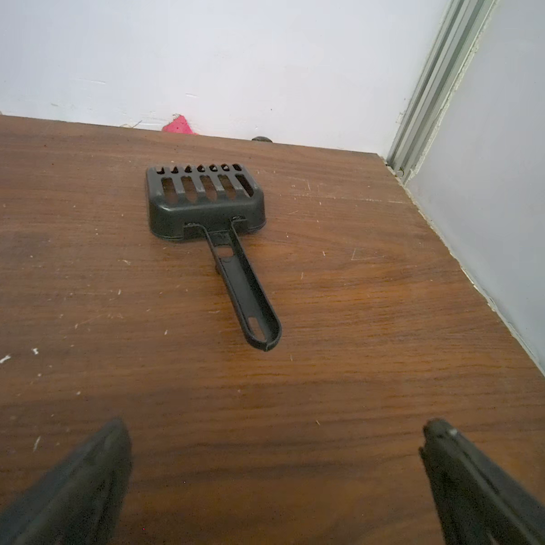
The in-plane displacement between the gripper axis and the black scoop at (209, 202) amounts to 54 millimeters to the left and 20 millimeters up.
Along where the gripper points, the separation between its tips and the black scoop at (209, 202) is 179 millimeters.
